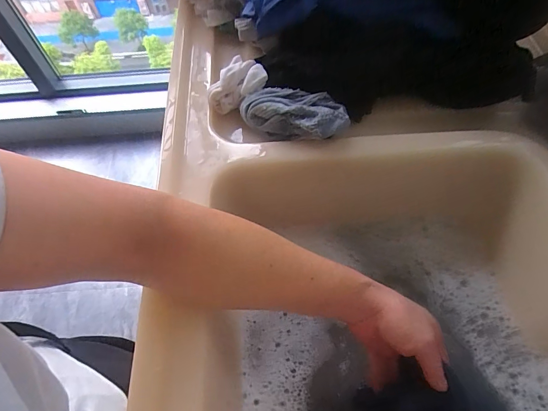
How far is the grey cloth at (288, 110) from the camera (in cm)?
40.5
